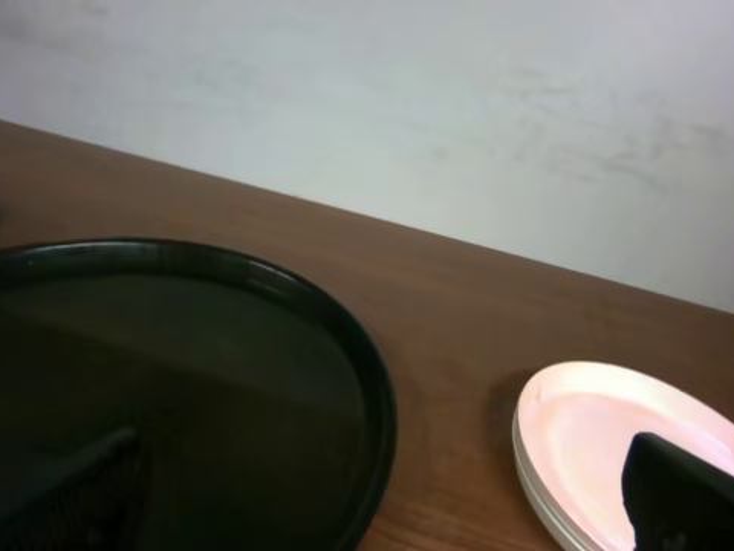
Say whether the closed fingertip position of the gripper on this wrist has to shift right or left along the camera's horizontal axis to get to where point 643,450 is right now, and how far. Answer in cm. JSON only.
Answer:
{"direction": "right", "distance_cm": 4.7}

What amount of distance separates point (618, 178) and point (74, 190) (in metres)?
0.609

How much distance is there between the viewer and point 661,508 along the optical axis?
8.1cm

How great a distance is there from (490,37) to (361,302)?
311 millimetres

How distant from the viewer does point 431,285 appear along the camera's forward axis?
50.8 cm

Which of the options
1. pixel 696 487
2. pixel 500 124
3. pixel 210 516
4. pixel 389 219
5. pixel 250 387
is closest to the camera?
pixel 696 487

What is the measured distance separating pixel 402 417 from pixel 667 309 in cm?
38.5

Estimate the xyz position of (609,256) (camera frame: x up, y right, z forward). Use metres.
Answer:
(0.023, 0.293, 0.586)

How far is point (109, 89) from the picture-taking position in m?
0.655

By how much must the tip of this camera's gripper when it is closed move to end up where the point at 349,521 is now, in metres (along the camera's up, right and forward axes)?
(-0.091, -0.012, 0.159)

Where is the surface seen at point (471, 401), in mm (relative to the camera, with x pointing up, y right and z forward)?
(-94, 78, 366)

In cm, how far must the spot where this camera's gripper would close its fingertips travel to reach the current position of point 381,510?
20.5

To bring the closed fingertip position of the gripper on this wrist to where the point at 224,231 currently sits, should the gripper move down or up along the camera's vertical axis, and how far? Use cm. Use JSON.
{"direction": "up", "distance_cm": 8.1}

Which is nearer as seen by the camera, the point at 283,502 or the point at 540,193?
the point at 283,502

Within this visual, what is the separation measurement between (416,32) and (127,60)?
1.207ft

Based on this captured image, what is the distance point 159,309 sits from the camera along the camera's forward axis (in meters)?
0.395

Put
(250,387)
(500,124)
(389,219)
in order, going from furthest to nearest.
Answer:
(389,219), (500,124), (250,387)

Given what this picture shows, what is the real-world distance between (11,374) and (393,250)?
367 mm

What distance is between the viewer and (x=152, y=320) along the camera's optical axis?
1.256 feet

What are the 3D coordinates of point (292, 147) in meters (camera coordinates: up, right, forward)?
(0.160, -0.092, 0.626)

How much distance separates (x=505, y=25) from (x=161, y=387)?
1.541 ft

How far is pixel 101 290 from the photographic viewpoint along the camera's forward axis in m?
0.407

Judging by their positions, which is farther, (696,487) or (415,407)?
(415,407)

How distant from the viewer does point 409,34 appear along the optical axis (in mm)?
535

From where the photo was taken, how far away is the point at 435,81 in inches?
21.64

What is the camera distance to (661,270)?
0.578 metres

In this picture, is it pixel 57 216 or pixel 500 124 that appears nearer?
pixel 57 216
